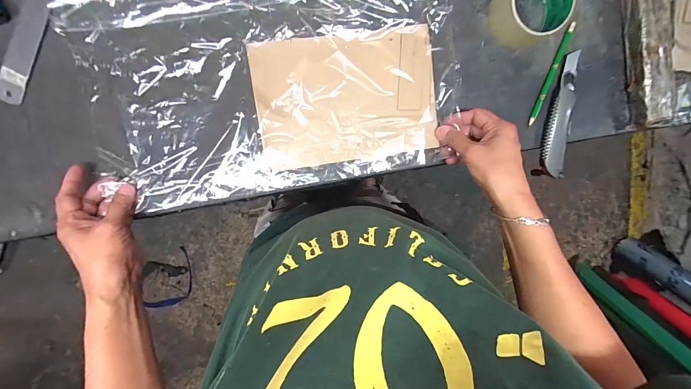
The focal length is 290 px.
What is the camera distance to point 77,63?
14.62 inches

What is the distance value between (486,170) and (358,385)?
274mm

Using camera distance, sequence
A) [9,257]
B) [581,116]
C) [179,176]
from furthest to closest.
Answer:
1. [9,257]
2. [581,116]
3. [179,176]

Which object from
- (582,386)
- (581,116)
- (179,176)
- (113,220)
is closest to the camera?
(582,386)

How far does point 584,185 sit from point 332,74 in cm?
159.6

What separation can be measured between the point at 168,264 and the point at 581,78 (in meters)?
1.553

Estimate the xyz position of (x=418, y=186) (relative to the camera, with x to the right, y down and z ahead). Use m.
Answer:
(0.348, -0.037, 1.391)

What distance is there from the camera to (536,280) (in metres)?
0.327

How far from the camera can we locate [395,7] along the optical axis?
1.280ft

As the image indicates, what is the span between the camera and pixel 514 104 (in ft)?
1.411

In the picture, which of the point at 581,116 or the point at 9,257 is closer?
the point at 581,116

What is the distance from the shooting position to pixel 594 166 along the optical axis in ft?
4.875

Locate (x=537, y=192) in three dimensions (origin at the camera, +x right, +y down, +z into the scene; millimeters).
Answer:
(975, -9, 1474)

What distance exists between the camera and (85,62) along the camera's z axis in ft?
1.226

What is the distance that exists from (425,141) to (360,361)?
0.301 m

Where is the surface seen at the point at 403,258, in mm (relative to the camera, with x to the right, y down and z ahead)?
(53, 59, 267)

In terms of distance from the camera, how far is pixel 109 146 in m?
0.391

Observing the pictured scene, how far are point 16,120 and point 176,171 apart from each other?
0.688 feet

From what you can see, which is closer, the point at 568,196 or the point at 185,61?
the point at 185,61

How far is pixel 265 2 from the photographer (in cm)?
38.1

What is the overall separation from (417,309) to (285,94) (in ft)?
1.017

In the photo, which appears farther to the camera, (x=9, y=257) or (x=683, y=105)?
(x=9, y=257)

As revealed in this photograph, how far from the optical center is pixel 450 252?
0.300 m
